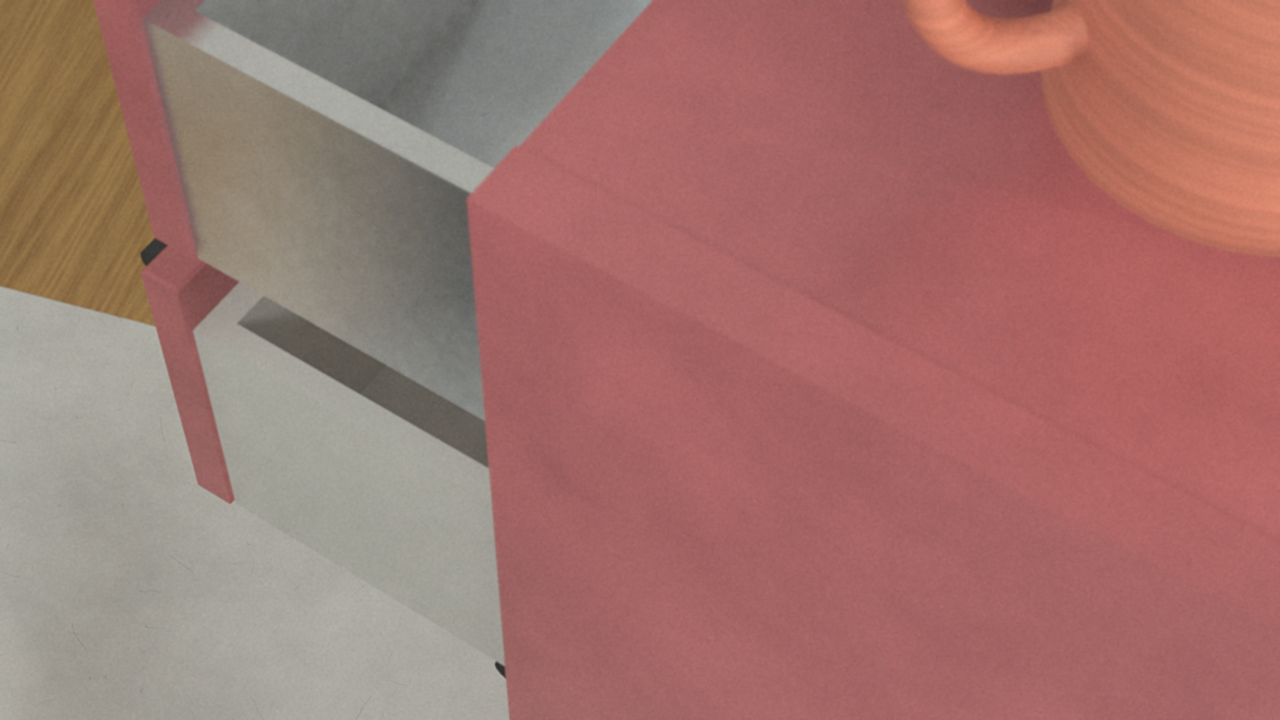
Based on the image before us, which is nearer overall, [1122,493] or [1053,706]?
[1122,493]

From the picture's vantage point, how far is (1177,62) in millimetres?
400

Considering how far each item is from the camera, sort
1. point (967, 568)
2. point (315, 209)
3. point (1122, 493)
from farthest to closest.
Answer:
point (315, 209) > point (967, 568) > point (1122, 493)

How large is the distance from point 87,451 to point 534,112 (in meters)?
0.597

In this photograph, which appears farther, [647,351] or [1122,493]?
[647,351]

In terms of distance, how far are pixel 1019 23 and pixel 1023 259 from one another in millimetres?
42

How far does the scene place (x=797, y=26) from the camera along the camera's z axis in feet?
1.509

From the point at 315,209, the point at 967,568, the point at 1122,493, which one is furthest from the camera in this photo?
the point at 315,209

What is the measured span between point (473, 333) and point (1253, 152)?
0.613 ft

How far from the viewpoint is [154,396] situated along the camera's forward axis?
1158mm

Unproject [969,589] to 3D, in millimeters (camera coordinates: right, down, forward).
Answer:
(60, 42, 429)

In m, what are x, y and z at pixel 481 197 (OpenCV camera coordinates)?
(-0.029, -0.030, 0.434)

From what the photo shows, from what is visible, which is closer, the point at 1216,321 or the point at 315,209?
the point at 1216,321

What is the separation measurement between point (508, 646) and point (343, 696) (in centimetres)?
51.0

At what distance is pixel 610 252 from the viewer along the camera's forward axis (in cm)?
42.6

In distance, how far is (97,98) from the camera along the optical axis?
219.1 cm

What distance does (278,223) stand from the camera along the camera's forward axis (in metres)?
0.540

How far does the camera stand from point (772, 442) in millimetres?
432

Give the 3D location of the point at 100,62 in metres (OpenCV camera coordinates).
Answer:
(-0.507, -0.280, 2.217)

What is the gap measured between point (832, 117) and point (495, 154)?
16.5cm

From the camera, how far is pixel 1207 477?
0.400m

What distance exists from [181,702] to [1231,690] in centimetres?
73.3

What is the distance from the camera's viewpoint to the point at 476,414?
1.807 ft
